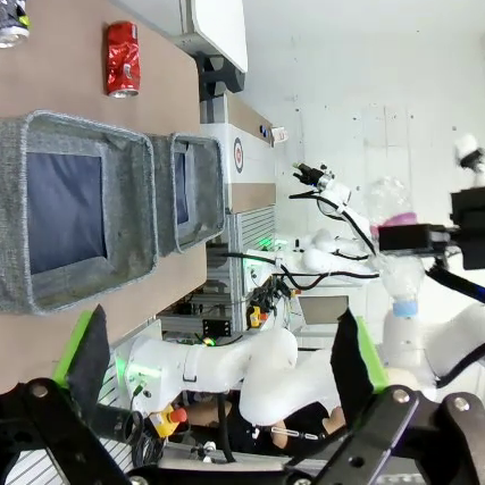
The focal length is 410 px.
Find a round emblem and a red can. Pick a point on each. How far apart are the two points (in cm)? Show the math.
Round emblem: pixel (239, 156), depth ~ 211.1 cm
Red can: pixel (120, 58), depth ~ 64.5 cm
Gap across the image ~ 33.0 cm
Depth gap = 211.1 - 64.5 = 146.6 cm
Distance = sqrt(gap across the image**2 + depth gap**2) = sqrt(33.0**2 + 146.6**2) = 150.3 cm
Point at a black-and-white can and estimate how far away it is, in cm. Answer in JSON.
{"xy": [8, 2], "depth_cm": 39.5}
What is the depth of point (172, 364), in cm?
92.9
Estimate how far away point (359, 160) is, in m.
3.405
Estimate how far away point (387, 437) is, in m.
0.077
